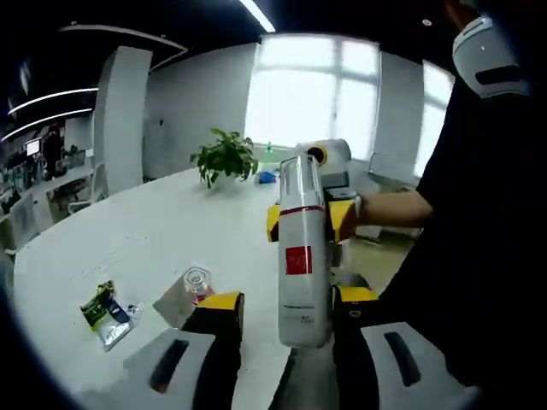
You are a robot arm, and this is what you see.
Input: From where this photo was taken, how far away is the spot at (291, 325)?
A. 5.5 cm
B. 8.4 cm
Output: B. 8.4 cm
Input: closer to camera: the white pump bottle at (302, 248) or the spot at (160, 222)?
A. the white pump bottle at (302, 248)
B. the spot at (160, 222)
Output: A. the white pump bottle at (302, 248)
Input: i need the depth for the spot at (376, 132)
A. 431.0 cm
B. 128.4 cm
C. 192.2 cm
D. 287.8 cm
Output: C. 192.2 cm
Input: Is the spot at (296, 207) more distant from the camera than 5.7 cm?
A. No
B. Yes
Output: B. Yes
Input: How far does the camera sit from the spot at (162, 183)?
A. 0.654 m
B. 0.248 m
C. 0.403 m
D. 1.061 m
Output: D. 1.061 m
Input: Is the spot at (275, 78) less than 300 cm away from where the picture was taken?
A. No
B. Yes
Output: B. Yes
